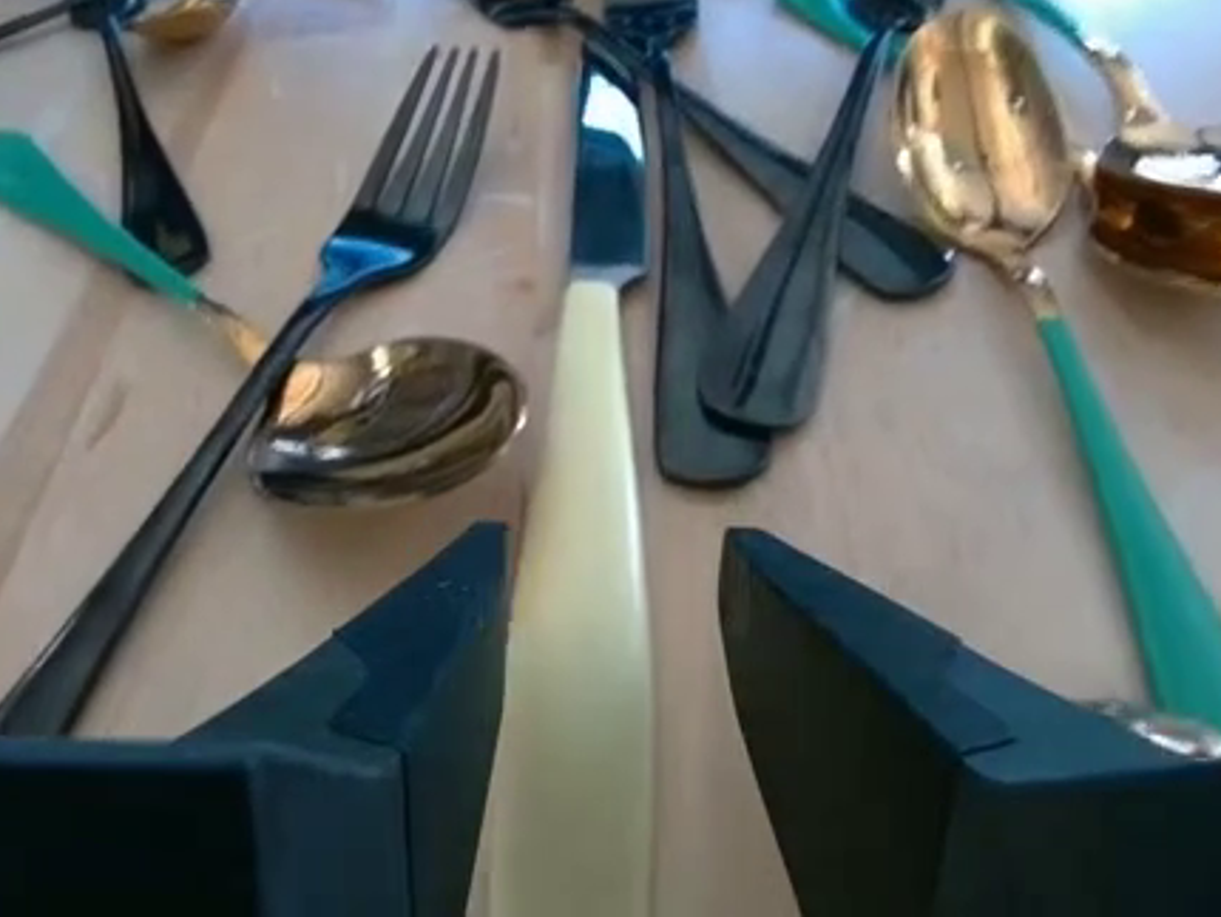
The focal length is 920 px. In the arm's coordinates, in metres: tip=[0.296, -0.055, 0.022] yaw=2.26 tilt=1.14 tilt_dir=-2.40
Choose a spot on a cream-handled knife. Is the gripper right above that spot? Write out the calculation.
Cream-handled knife: pixel (583, 509)
Going straight down, the gripper lands at: (627, 671)
Error right in the picture ~ -0.005 m
Error up in the picture ~ 0.027 m
Picture right, in the arm's axes = (cos(yaw), sin(yaw)) = (cos(2.26), sin(2.26)) = (-0.636, 0.772)
Picture up, in the arm's axes = (-sin(yaw), cos(yaw)) = (-0.772, -0.636)
Move = error right * picture right + error up * picture up = -0.005 * (-0.636, 0.772) + 0.027 * (-0.772, -0.636) = (-0.018, -0.021) m
New position = tip + move = (0.296, -0.055) + (-0.018, -0.021) = (0.278, -0.076) m
Distance to move = sqrt((-0.018)**2 + (-0.021)**2) = 0.028 m
Lined up (within 0.02 m)? 0.028 >= 0.02, so no
